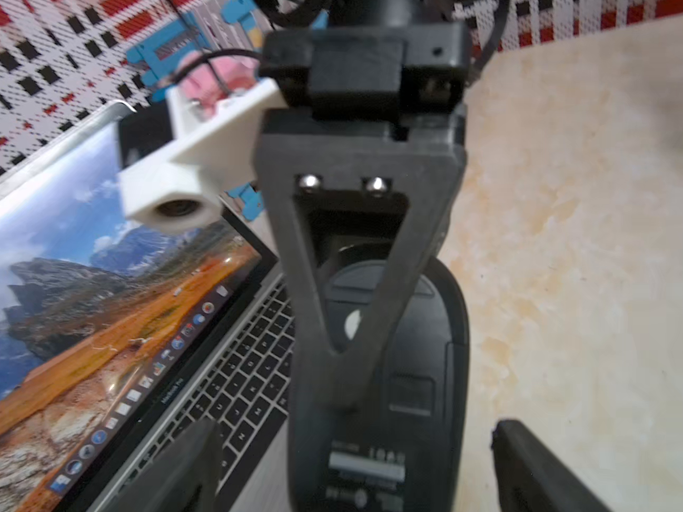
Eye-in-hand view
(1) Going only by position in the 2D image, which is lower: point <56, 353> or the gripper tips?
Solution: the gripper tips
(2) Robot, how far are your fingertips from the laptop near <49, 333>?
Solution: 291mm
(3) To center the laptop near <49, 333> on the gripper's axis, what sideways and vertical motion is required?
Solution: left by 231mm, down by 95mm
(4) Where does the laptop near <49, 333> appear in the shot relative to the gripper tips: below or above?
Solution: above
